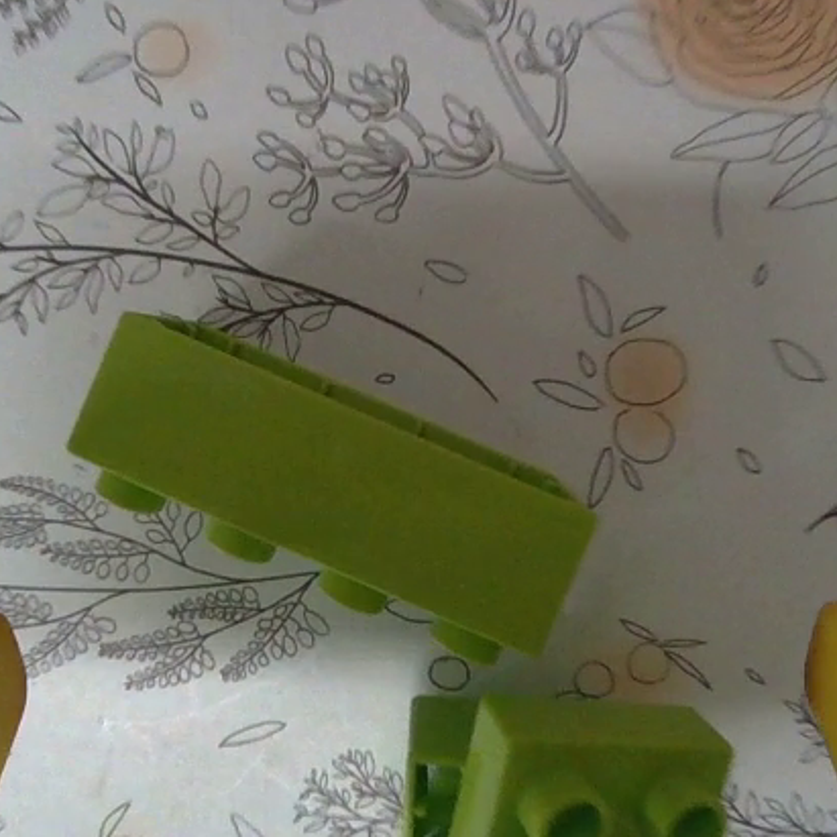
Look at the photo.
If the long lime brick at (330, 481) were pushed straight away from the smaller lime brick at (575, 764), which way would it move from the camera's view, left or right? left
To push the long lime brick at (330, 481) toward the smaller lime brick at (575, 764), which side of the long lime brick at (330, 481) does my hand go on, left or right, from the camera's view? left
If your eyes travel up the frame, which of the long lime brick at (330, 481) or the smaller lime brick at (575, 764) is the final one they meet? the long lime brick
